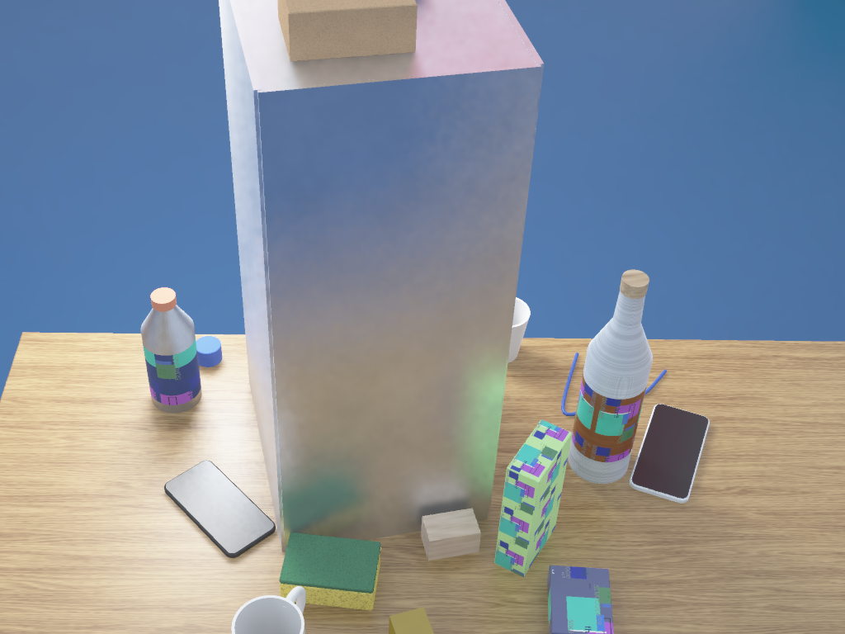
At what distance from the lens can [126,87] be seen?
337.7cm

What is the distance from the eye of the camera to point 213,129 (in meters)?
3.24

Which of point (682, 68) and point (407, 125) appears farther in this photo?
point (682, 68)

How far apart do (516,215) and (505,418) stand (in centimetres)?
48.8

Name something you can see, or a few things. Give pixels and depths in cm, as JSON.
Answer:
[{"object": "sponge", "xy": [332, 570], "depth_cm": 133.2}, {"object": "phone", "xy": [670, 453], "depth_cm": 152.3}]

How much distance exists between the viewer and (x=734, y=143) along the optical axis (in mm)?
3287

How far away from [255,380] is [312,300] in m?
0.34

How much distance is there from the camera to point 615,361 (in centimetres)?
136.4

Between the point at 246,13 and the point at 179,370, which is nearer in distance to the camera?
the point at 246,13

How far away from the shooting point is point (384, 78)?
1.01 meters

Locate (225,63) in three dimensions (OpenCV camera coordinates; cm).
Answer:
(-20.6, -26.4, 125.5)

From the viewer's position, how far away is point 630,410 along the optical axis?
4.628ft

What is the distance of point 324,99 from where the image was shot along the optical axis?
3.290 ft

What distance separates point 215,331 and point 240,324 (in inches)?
2.27

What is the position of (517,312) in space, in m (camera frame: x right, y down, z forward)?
(0.130, -0.006, 1.639)

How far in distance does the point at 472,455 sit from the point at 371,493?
122 mm

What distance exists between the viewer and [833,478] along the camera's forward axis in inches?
59.60
